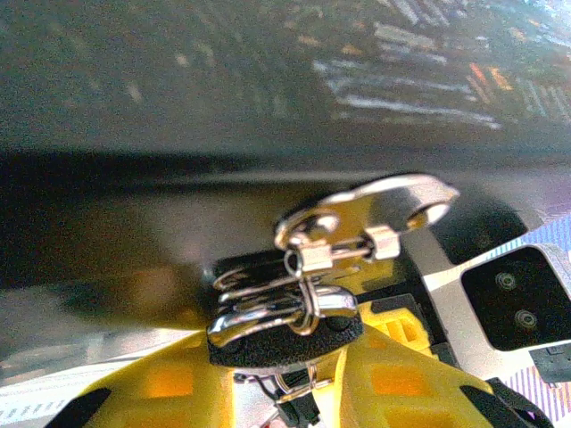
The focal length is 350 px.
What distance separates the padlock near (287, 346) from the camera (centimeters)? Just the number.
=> 7.1
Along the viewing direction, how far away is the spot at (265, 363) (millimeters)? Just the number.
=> 70
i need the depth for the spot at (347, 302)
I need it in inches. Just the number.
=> 2.8
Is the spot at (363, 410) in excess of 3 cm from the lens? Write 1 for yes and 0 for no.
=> 1
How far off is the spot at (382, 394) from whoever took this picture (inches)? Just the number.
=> 2.4
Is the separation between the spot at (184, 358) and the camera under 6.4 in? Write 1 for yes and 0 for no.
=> 1
